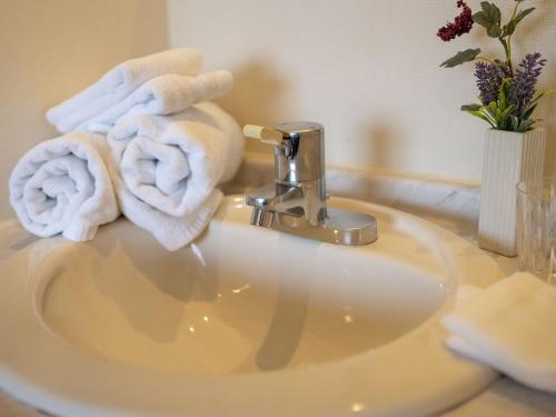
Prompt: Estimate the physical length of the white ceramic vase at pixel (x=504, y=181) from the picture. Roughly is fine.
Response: 13 centimeters.

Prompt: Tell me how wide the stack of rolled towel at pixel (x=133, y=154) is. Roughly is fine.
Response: 30 centimeters.

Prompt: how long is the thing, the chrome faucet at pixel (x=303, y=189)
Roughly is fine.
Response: 16 centimeters.

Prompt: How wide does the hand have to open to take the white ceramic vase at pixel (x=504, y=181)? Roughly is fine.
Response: 6 centimeters.

